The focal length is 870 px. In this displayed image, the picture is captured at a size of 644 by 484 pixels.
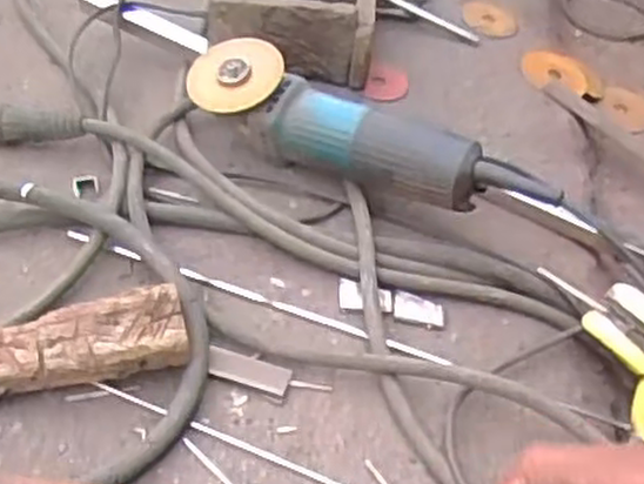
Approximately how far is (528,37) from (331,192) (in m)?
0.386

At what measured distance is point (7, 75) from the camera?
0.855 meters

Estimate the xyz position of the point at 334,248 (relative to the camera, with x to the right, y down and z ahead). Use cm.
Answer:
(0.9, 0.5, 70.5)

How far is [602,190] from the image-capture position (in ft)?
2.949

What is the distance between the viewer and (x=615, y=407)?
0.697m

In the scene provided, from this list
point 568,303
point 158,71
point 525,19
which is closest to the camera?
point 568,303

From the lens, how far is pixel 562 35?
105.6 cm

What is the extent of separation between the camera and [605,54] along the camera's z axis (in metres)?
1.076

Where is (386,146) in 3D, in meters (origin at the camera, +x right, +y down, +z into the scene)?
(0.050, -0.076, 0.697)

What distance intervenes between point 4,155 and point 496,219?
0.441m

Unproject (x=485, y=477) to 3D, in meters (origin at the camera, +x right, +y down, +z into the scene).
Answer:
(0.111, 0.160, 0.601)

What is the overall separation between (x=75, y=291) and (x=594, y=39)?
0.732 meters

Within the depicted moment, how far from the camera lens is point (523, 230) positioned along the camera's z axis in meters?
0.785

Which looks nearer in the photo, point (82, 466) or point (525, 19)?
point (82, 466)

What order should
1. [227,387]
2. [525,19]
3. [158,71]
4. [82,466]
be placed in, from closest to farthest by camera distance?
[82,466] → [227,387] → [158,71] → [525,19]

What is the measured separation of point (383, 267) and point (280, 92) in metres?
0.173

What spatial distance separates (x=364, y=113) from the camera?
0.711m

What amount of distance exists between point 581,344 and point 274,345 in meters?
0.245

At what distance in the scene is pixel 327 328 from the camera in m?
0.668

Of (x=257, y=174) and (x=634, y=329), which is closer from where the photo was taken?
(x=634, y=329)

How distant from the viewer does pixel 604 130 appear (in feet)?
3.147

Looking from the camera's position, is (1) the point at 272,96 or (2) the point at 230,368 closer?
(2) the point at 230,368

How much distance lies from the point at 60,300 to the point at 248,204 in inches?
6.70
